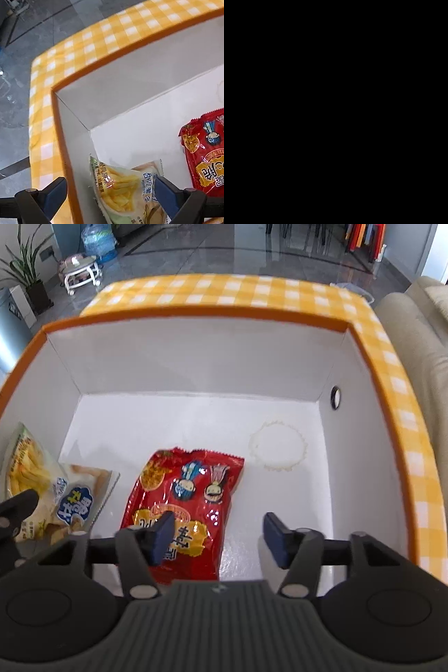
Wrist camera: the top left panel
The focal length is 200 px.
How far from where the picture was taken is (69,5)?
6.448 feet

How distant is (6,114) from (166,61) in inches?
47.59

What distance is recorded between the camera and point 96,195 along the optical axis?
0.624ft

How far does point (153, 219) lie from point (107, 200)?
52 mm

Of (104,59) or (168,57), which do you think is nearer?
(104,59)

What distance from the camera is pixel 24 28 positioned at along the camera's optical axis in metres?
2.125

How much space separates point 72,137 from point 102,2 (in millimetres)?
1780

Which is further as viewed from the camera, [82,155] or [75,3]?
[75,3]

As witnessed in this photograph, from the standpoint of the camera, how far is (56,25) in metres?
1.742

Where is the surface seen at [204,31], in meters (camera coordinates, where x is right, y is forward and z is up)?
(0.131, 0.257, 0.119)

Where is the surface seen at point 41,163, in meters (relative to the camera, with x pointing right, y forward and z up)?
(-0.125, 0.340, -0.089)

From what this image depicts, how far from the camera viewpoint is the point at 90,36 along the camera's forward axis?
20.54 inches

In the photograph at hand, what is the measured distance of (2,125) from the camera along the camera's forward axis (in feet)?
3.823

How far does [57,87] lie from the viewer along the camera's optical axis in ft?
0.850

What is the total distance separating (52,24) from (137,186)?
1.940 m

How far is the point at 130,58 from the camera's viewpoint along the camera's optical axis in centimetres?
25.9

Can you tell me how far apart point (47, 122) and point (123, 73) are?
200 millimetres

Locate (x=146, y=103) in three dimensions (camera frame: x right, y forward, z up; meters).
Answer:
(0.056, 0.328, 0.014)

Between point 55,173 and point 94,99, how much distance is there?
0.139m

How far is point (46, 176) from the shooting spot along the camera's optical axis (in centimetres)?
32.1

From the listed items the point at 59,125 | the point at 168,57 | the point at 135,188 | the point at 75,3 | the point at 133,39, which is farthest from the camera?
the point at 75,3

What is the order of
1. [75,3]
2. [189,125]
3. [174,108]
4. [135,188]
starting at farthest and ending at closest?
[75,3] > [174,108] > [189,125] > [135,188]

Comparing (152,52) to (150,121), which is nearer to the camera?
(152,52)
